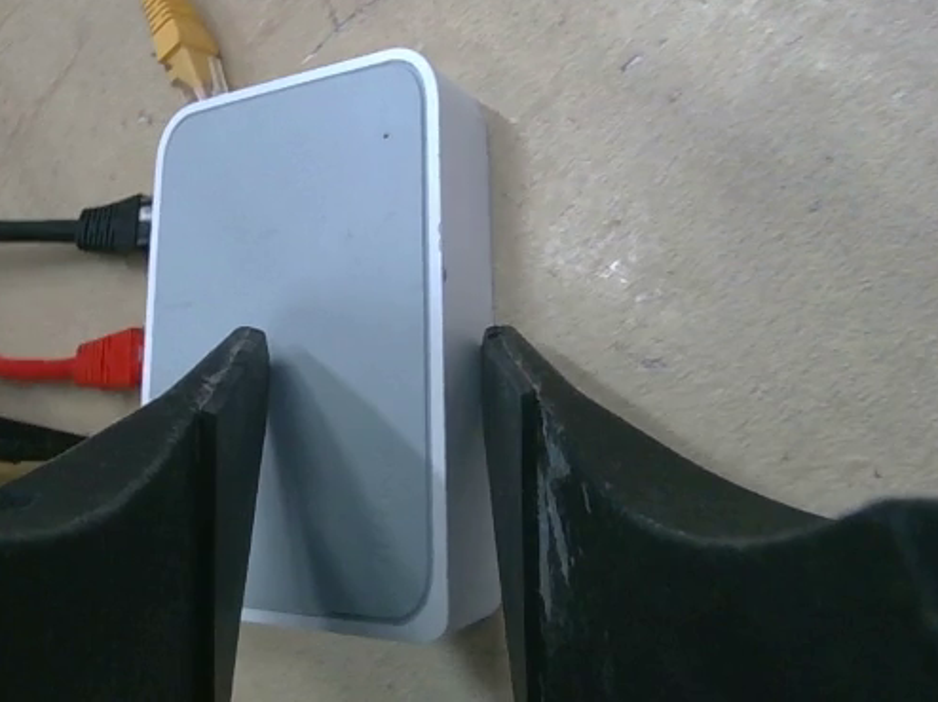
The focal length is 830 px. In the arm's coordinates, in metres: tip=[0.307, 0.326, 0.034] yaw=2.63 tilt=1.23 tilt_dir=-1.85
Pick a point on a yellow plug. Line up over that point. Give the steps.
Yellow plug: pixel (187, 48)
Spot straight below the gripper: (367, 403)
Error right in the picture ≈ -0.049 m
Error up in the picture ≈ 0.089 m
Picture right, in the arm's axes = (cos(yaw), sin(yaw)) = (cos(2.63), sin(2.63)) = (-0.872, 0.490)
Picture up, in the arm's axes = (-sin(yaw), cos(yaw)) = (-0.490, -0.872)
Move = error right · picture right + error up · picture up = -0.049 · (-0.872, 0.490) + 0.089 · (-0.490, -0.872) = (-0.001, -0.102) m
Goal = tip + move = (0.307, 0.326) + (-0.001, -0.102) = (0.306, 0.224) m
Distance to move = √((-0.001)² + (-0.102)²) = 0.102 m
Already lined up (within 0.02 m)? 0.102 ≥ 0.02, so no
